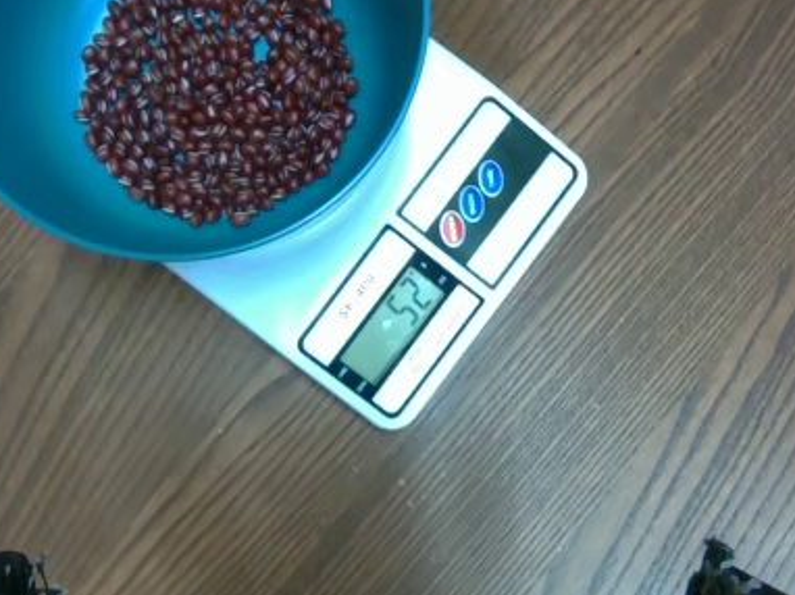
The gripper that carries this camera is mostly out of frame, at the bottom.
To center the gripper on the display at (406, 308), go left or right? right
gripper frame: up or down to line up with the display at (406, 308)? down
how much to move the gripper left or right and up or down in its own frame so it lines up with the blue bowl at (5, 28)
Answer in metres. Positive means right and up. -0.138, 0.071
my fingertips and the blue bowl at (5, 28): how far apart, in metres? 0.260
